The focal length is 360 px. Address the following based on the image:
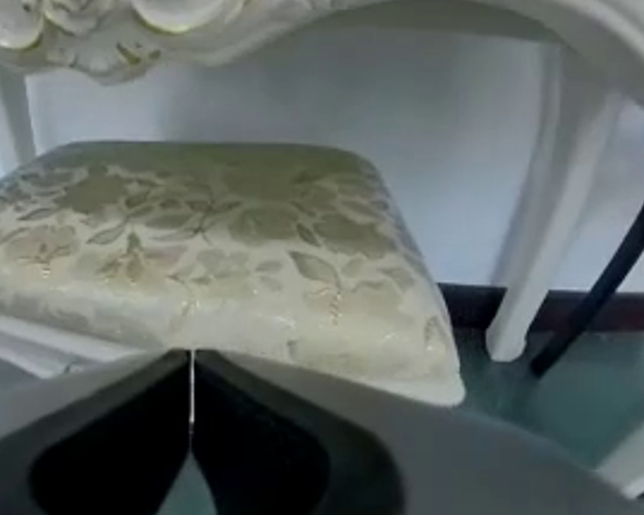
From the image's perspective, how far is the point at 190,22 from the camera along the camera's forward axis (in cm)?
10.0

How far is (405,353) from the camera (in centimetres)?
17.4

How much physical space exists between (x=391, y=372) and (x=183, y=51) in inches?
6.31

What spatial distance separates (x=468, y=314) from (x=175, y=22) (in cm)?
74.3

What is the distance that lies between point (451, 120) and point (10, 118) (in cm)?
74.1

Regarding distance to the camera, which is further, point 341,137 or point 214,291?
point 341,137

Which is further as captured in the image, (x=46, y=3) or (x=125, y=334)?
(x=125, y=334)

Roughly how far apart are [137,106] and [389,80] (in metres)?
0.41

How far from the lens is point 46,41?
3.91 inches

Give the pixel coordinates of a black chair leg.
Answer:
(642, 223)

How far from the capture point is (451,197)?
0.61 m

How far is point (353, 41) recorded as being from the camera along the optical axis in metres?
0.47

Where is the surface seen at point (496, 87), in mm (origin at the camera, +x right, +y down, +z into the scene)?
(271, -231, 509)

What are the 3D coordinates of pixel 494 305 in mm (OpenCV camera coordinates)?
(326, 96, 720)

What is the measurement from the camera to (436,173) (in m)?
0.59

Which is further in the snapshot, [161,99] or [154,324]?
[161,99]

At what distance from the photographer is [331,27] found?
17.88 inches

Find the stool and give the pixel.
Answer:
(187, 247)

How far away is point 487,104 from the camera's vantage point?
20.60 inches
